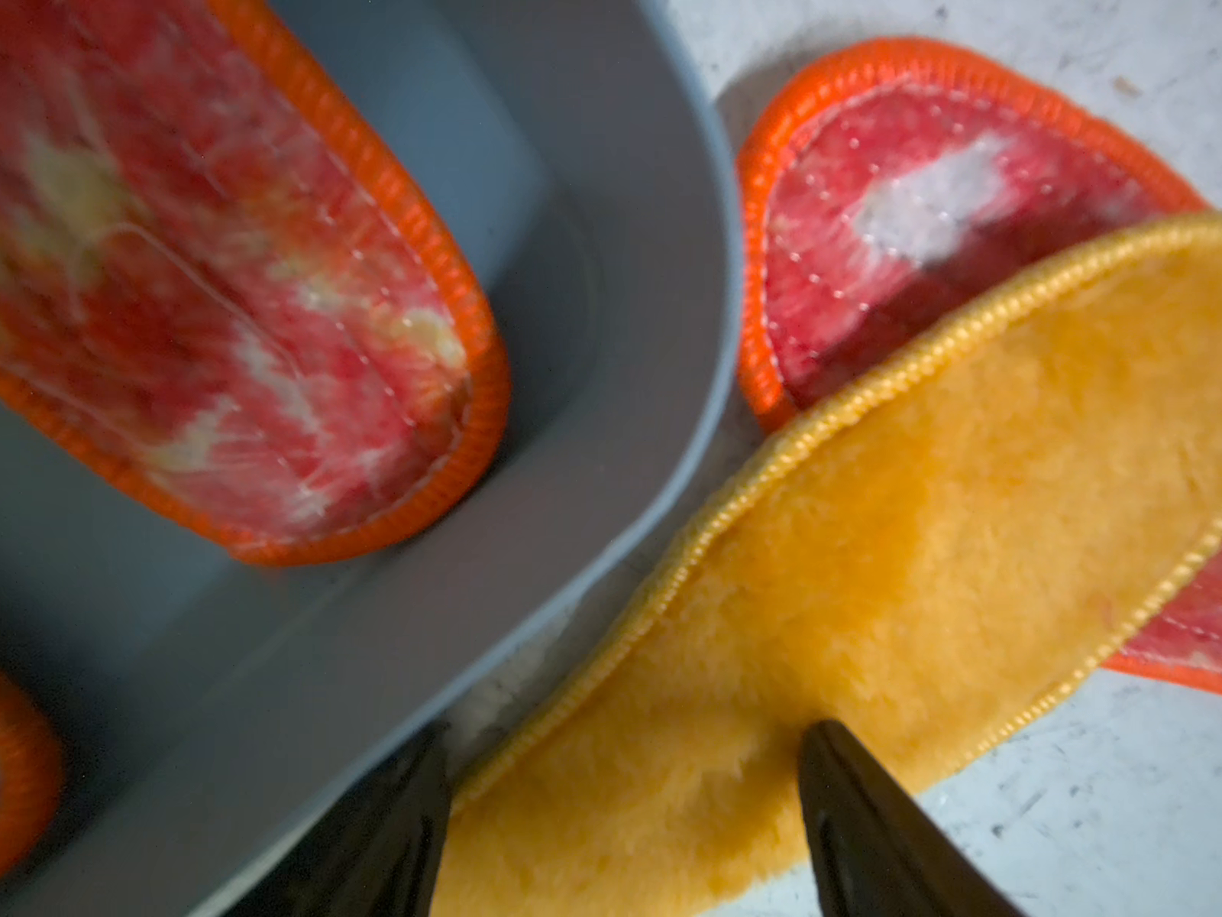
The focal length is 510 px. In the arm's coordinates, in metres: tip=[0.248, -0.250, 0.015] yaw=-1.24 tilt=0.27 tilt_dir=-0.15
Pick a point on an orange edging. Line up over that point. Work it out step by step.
Orange edging: pixel (21, 804)
Where the gripper would land: (628, 745)
Error right in the picture ≈ -0.091 m
Error up in the picture ≈ 0.008 m (measured parallel to the ground, though from here the point appears below the landing spot)
Picture right, in the arm's axes = (cos(yaw), sin(yaw)) = (cos(-1.24), sin(-1.24)) = (0.325, -0.946)
Picture up, in the arm's axes = (-sin(yaw), cos(yaw)) = (0.946, 0.325)
Move = error right · picture right + error up · picture up = -0.091 · (0.325, -0.946) + 0.008 · (0.946, 0.325) = (-0.022, 0.089) m
Goal = tip + move = (0.248, -0.250) + (-0.022, 0.089) = (0.226, -0.161) m
Length of the move = √((-0.022)² + 0.089²) = 0.092 m
Lined up to begin with (within 0.02 m)? 0.092 ≥ 0.02, so no
